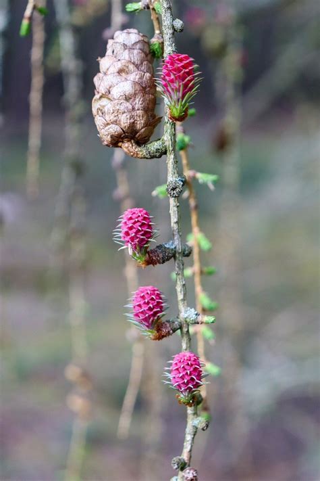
Q1. Quick one: depth of the mature brown cone seen at column 125, row 92?
A1. 0.216 m, roughly.

Q2. How far away from the viewer does the spot at pixel column 132, row 40 sit?
A2. That's 0.223 m.

Q3. What's the distance to the spot at pixel column 148, row 99 from the camera position?
A3. The spot at pixel column 148, row 99 sits about 0.218 m away.

Q4. How far apart, point to point, are the spot at pixel column 132, row 40 and the mature brown cone seen at column 125, row 92?
A4. That's roughly 0.017 m.

